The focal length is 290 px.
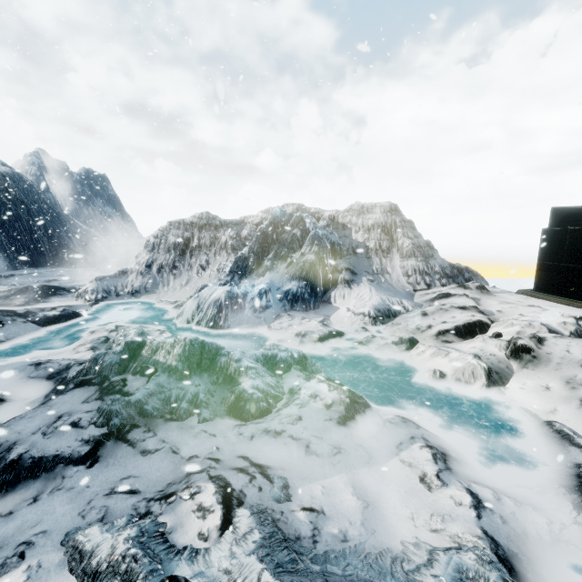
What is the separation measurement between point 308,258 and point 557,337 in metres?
10.1

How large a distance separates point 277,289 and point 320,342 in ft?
16.4

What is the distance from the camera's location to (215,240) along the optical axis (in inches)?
774

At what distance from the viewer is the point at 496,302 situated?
11320mm

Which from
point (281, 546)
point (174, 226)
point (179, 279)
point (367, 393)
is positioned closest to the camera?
point (281, 546)

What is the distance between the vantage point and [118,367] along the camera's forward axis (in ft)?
20.2

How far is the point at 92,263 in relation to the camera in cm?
3331

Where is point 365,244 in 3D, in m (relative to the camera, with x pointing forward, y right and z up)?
(17.11, 4.36, 2.75)

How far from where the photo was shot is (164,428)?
195 inches

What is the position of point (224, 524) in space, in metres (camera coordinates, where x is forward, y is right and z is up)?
(3.16, -0.72, -2.53)

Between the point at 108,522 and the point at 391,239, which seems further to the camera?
the point at 391,239

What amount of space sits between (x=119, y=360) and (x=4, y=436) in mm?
2003

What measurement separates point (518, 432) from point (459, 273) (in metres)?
12.6

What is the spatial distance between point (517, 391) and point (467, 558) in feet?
15.2

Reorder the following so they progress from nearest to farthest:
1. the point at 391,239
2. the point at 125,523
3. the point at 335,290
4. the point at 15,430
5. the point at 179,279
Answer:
the point at 125,523
the point at 15,430
the point at 335,290
the point at 391,239
the point at 179,279

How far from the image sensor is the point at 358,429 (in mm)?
5230

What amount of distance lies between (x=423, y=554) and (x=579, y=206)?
15.5 meters

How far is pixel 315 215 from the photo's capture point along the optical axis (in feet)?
69.2

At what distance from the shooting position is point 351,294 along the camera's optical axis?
45.7ft

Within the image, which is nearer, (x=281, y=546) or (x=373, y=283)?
(x=281, y=546)

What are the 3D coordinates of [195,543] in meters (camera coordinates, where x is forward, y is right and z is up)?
(3.00, -0.98, -2.60)

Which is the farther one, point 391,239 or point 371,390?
point 391,239

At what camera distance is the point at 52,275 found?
25.0 m
